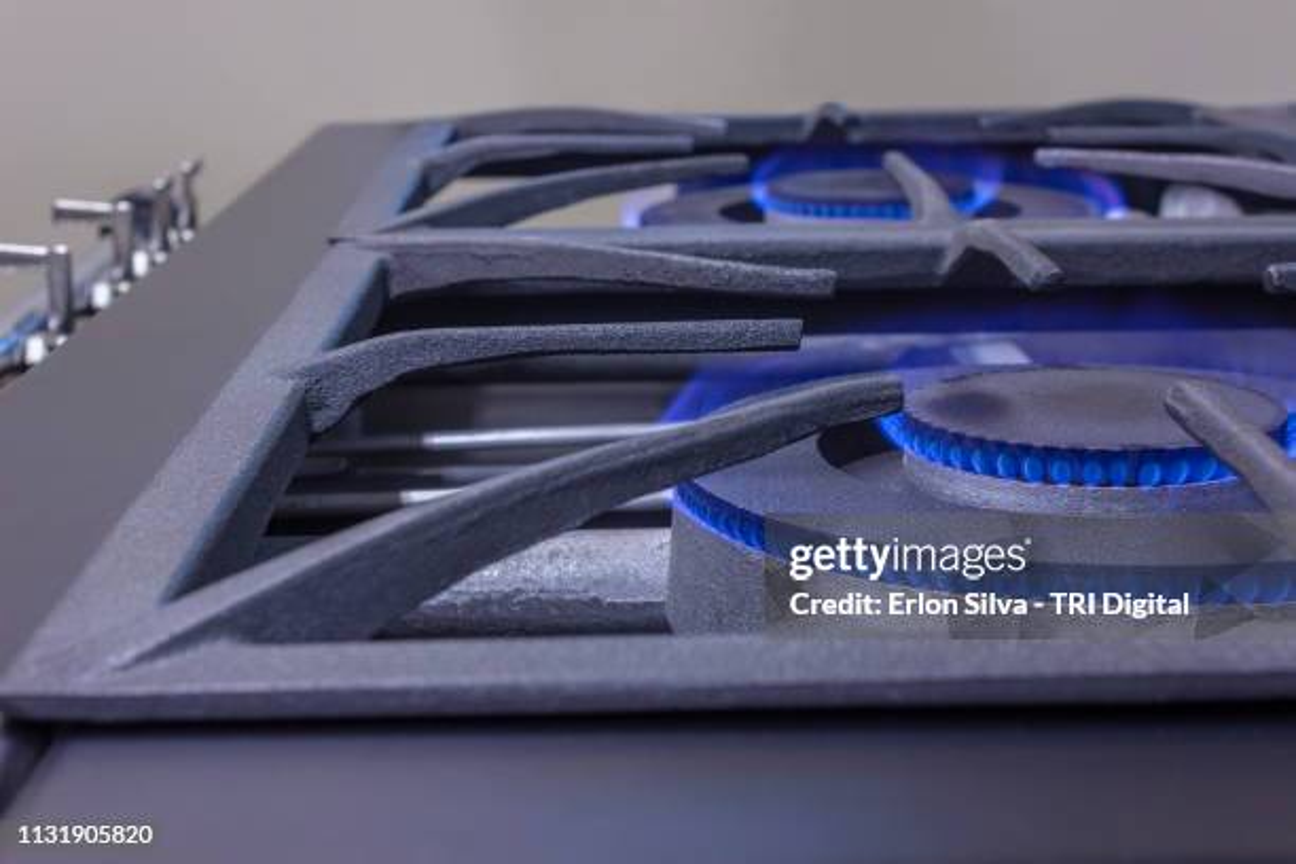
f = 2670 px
[request] What is the real-world size of the gas burner at pixel (882, 193) at its longest?
[reply] about 16.5 cm
[request] From this vantage point, how far off is the gas burner at pixel (882, 193)?
[reply] about 88.2 cm
[request] length the burner cap at pixel (1068, 428) please
[reply] about 9.1 cm
[request] How far off is the burner cap at pixel (1068, 428) from whoever took this picture?
[reply] about 63.3 cm
[request] Taking depth into account, what's the distance between the gas burner at pixel (882, 193) and the burner cap at pixel (1068, 428)?
[reply] about 26.2 cm
